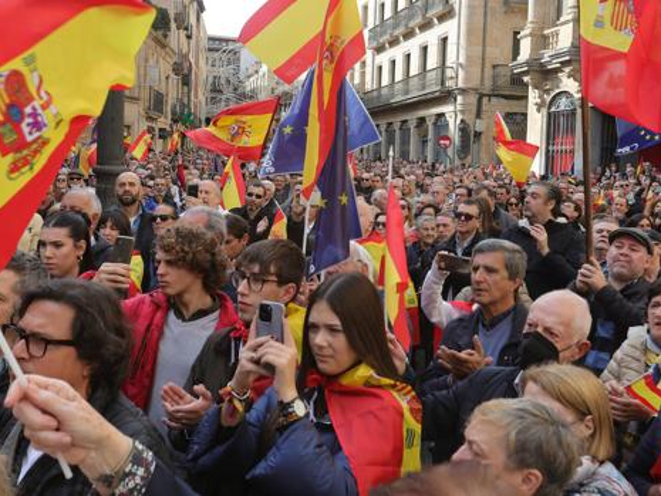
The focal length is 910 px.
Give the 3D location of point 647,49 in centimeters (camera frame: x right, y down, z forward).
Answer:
(161, -101, 467)

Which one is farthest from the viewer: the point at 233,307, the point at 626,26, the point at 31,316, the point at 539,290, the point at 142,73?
the point at 142,73

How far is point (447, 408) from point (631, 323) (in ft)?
5.11

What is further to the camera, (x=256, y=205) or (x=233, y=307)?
(x=256, y=205)

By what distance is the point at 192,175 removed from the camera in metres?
17.6

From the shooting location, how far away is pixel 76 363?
8.38ft

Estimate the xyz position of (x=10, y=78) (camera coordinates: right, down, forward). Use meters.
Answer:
(-0.79, -0.42, 2.25)

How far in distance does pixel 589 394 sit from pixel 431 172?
20873 millimetres

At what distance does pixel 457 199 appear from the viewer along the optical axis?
411 inches

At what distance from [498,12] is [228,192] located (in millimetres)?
29407

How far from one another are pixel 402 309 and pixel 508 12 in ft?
113

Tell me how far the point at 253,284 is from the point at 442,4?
37263 mm

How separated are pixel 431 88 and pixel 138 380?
1508 inches

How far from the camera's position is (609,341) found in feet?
16.0

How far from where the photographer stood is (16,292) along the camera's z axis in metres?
3.54

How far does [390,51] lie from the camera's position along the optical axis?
4822cm

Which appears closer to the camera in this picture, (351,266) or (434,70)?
(351,266)

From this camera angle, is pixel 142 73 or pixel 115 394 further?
pixel 142 73

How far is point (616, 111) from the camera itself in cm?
452

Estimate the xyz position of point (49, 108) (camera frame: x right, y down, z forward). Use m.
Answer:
(-0.71, -0.35, 2.31)

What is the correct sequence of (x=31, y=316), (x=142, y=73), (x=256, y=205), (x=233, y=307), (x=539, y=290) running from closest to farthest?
(x=31, y=316)
(x=233, y=307)
(x=539, y=290)
(x=256, y=205)
(x=142, y=73)

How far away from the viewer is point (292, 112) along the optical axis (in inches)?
274

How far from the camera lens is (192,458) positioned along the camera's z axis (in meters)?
2.82
